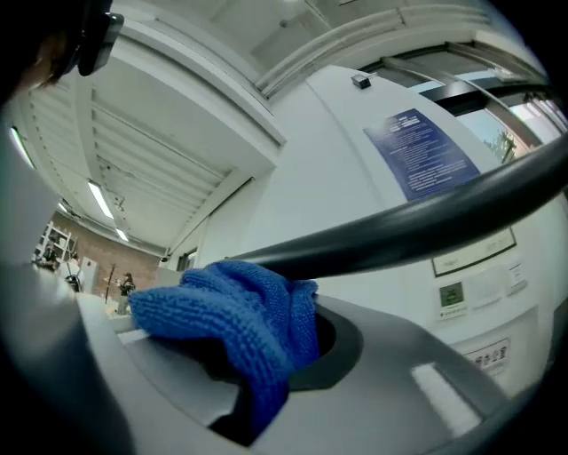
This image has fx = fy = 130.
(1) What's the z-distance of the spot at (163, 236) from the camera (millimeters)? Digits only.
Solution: 2896
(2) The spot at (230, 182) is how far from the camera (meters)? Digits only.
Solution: 1.306
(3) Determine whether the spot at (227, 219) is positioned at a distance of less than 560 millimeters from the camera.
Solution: Nope
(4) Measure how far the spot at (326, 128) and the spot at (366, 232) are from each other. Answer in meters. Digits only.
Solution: 0.941
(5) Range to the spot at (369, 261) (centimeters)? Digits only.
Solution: 6.3
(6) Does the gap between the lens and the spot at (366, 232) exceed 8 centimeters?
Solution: Nope
